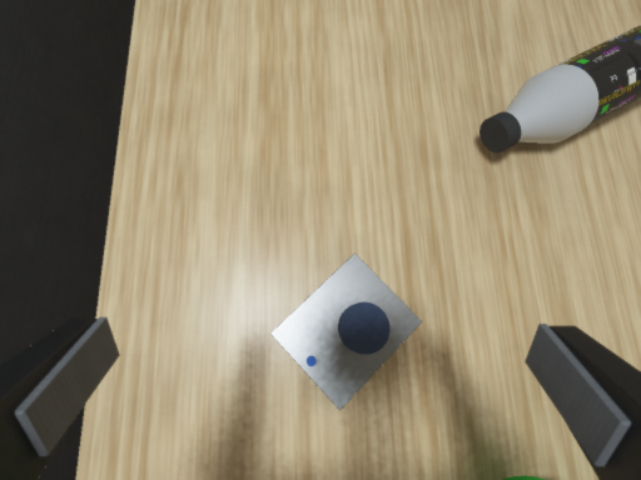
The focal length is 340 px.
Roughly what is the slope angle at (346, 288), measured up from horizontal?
0°.
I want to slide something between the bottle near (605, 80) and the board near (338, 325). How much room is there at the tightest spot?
0.145 m.
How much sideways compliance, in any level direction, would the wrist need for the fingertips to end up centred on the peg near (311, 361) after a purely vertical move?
0.022 m.
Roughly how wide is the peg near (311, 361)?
0.007 m.
